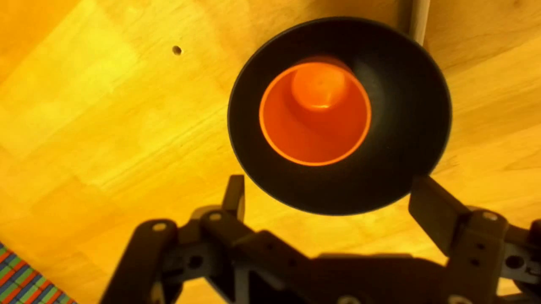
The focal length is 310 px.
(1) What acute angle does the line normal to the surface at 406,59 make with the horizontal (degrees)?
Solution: 24
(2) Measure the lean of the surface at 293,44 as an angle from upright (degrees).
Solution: 26
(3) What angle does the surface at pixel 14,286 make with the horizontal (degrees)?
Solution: 70
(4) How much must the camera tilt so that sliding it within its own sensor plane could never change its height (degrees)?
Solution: 34
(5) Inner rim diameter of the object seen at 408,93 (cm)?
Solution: 16.3
